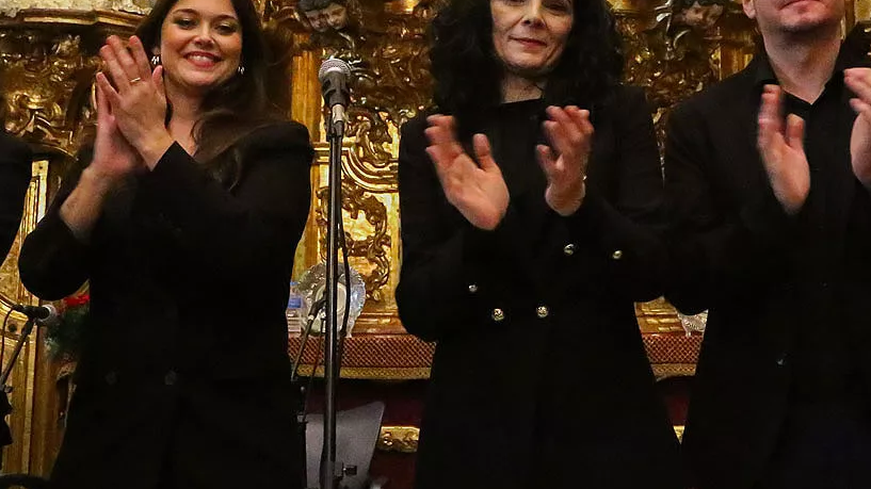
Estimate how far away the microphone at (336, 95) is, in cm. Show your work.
Edges: (334, 56), (342, 132)
Physical size across the line of sight ≈ 13.5 cm
Apparent size = sqrt((342 - 334)^2 + (132 - 56)^2) = 76 px
Focal length ≈ 1460 px
Distance from the camera = focal length * physical size / apparent size = 1460 * 13.5 / 76 = 259.3 cm
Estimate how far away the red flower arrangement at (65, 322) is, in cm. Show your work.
Edges: (78, 291), (62, 363)
Physical size across the line of sight ≈ 20.3 cm
Apparent size = sqrt((78 - 62)^2 + (363 - 291)^2) = 74 px
Distance from the camera = focal length * physical size / apparent size = 1460 * 20.3 / 74 = 400.5 cm
